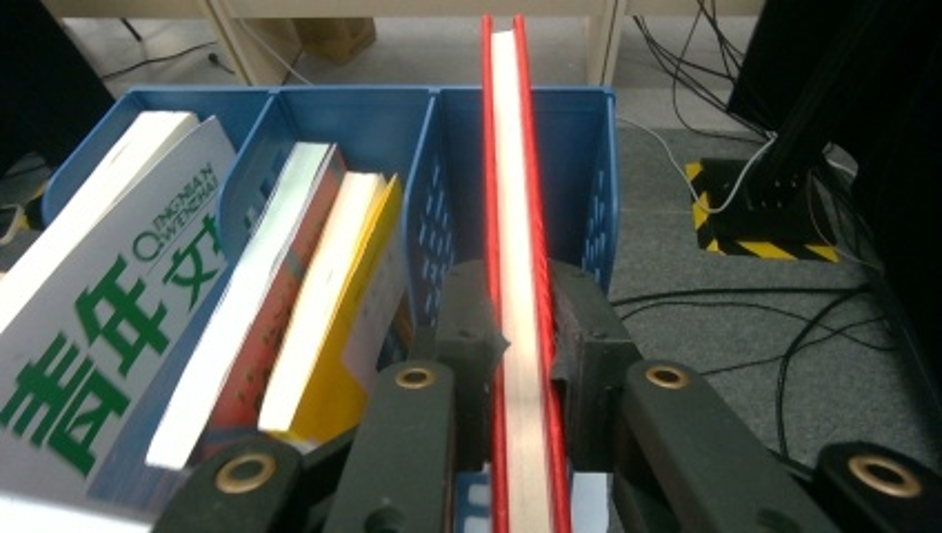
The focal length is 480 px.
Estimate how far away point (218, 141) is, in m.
0.262
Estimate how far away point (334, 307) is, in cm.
22.5
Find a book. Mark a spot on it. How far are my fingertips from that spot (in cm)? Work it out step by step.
Where the fingertips would meet: at (508, 295), depth ≈ 11.2 cm
Book: at (209, 416), depth ≈ 17.9 cm
Forward = object depth - fingertip depth = 17.9 - 11.2 = 6.7 cm
Right of the fingertips ≈ -10.6 cm
Down from the fingertips ≈ 4.9 cm
Distance = √(forward² + right² + down²) = √(6.7² + (-10.6)² + 4.9²) = 13.5 cm
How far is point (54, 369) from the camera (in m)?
0.202
